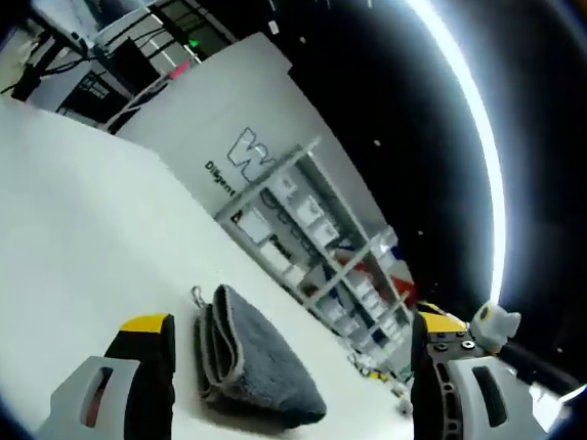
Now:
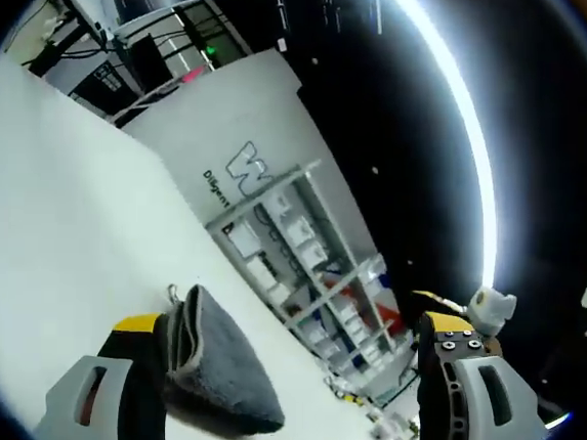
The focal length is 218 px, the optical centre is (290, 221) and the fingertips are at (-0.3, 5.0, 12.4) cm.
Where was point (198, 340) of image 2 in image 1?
[236, 344]
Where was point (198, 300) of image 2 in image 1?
[226, 301]
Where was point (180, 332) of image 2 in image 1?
[214, 336]
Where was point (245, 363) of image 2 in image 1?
[282, 358]
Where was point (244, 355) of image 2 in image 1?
[280, 350]
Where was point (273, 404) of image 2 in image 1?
[313, 395]
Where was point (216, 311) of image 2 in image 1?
[244, 307]
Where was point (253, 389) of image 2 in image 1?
[294, 383]
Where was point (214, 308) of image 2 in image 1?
[242, 305]
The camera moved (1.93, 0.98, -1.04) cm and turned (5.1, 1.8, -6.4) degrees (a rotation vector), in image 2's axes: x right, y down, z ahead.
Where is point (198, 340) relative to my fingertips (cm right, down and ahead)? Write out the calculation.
Match in image 1: (236, 344)
Lens distortion: too large to triangulate
Depth ≈ 18.4 cm
Right of the camera ≈ -9.3 cm
Down from the camera ≈ 12.1 cm
From the fingertips = (right, down, depth) - fingertips = (-9.3, 12.1, 18.4) - (-0.3, 5.0, 12.4) = (-9.0, 7.1, 6.0) cm
If I closed now, would that point be between the fingertips? no
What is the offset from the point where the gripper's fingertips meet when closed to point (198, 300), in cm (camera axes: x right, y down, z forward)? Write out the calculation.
Match in image 1: (226, 301)
Lens distortion: too large to triangulate
Depth ≈ 26.4 cm
Right of the camera ≈ -12.5 cm
Down from the camera ≈ 10.7 cm
From the fingertips = (right, down, depth) - fingertips = (-12.5, 10.7, 26.4) - (-0.3, 5.0, 12.4) = (-12.2, 5.7, 14.0) cm
If I closed now, would that point be between the fingertips? no
